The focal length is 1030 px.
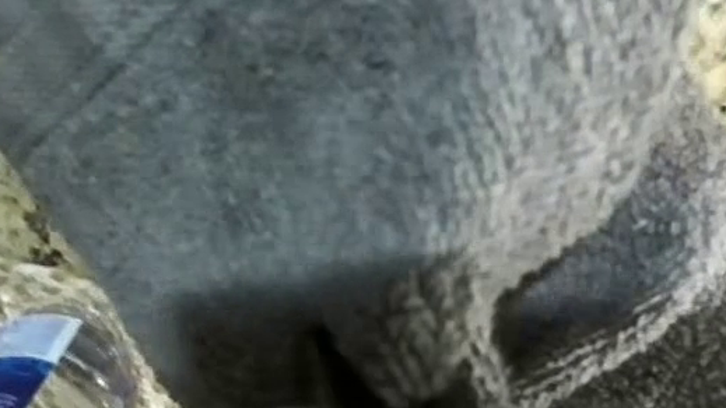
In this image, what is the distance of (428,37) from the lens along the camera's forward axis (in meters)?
0.153

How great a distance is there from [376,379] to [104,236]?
5.2cm

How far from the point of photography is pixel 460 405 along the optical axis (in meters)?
0.146

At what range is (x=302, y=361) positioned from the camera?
154 millimetres

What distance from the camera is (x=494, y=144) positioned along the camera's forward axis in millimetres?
154

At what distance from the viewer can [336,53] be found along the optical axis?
157 mm

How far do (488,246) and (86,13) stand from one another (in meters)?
0.074

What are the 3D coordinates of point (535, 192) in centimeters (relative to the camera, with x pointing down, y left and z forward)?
(-0.1, -2.5, 15.8)

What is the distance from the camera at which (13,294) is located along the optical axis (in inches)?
17.47

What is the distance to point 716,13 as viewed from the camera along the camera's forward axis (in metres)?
0.466

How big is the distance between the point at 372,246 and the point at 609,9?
0.153 feet

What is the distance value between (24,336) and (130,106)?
0.280 meters

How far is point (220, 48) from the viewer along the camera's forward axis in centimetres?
16.1

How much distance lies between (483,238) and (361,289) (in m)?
0.019

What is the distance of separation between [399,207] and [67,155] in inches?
2.24

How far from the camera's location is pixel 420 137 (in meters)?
0.154

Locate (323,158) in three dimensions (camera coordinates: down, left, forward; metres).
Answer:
(-0.007, 0.006, 0.158)

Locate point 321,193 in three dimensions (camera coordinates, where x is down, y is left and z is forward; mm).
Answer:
(-2, 7, 158)
